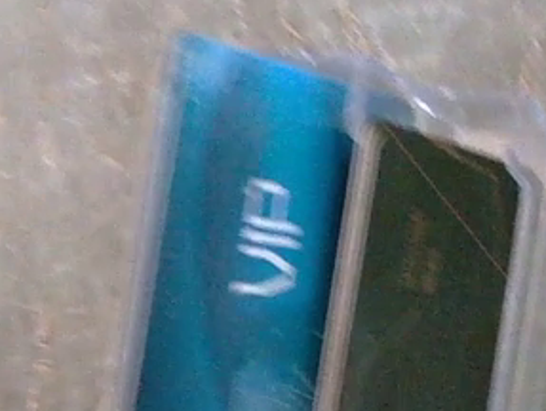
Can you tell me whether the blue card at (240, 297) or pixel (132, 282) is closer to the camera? the blue card at (240, 297)
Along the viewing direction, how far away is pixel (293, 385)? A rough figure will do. 0.14m
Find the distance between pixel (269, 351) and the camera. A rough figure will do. 0.14m
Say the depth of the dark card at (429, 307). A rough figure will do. 0.14m
